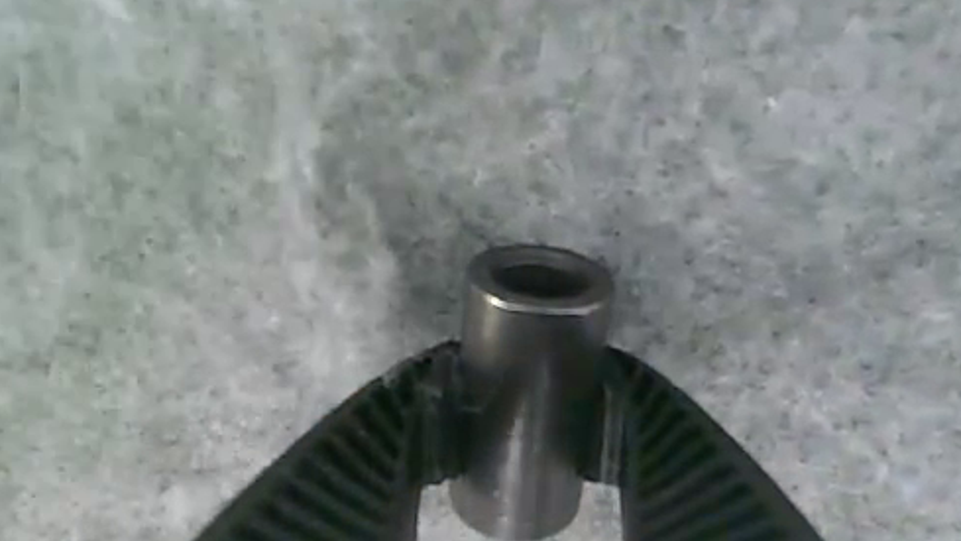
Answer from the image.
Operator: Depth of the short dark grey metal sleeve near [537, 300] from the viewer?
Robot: 11 cm
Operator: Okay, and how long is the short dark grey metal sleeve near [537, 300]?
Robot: 4 cm
